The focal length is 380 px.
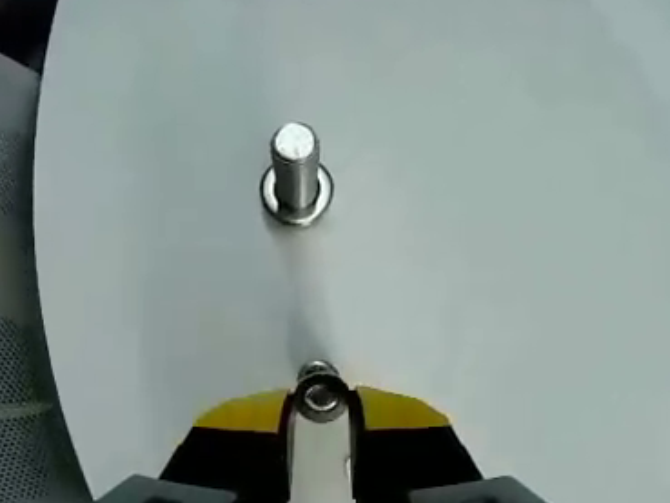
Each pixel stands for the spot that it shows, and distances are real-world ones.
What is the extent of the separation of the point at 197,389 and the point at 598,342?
0.238 meters

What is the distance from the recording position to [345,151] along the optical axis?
21.3 centimetres

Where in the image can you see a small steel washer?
[320,398]

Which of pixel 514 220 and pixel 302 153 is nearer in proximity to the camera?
pixel 302 153

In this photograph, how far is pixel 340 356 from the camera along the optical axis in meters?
0.186

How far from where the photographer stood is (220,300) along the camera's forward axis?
187mm

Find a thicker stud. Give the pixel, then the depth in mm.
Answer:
(296,169), 147 mm

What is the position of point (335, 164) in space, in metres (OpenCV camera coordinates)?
(0.000, -0.048, 0.210)

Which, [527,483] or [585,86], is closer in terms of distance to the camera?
[527,483]

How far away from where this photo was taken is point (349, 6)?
24.5 cm

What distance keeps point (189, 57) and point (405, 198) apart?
0.171 metres

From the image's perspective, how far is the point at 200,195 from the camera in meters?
0.199

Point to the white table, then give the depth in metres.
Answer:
(520, 151), 0.225 metres

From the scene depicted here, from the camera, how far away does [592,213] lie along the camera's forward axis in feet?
0.723

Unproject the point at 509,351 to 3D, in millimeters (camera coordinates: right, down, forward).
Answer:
(97, 56, 194)

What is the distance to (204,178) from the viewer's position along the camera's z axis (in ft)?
0.660

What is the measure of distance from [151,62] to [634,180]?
1.226 feet

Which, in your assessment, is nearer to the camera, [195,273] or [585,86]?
[195,273]

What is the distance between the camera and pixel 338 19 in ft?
0.787

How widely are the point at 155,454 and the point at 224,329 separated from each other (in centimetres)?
8.0
